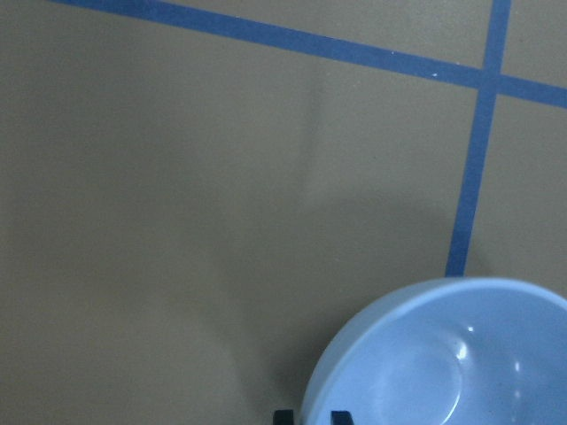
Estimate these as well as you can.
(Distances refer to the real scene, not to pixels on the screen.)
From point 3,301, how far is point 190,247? A string stretched from point 3,301 to point 190,247 would measure 8.8 cm.
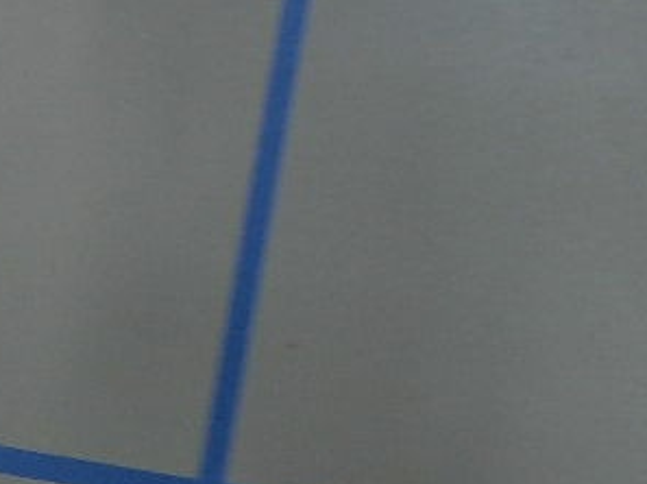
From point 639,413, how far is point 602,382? A string stretched from point 639,413 to point 602,382 would measure 1.6 cm.
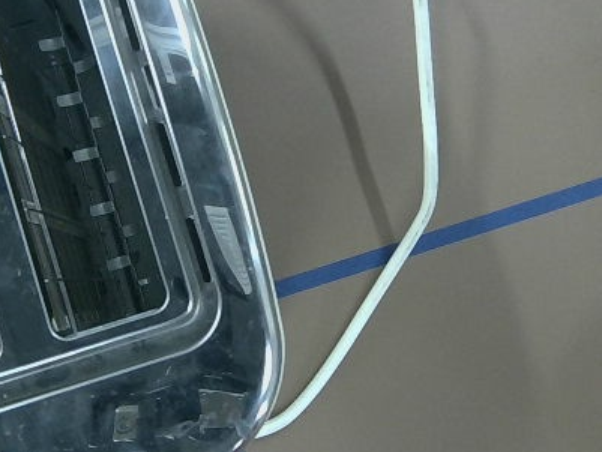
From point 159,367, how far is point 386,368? A string stretched from point 159,367 to point 386,368 would measure 21.2 cm.
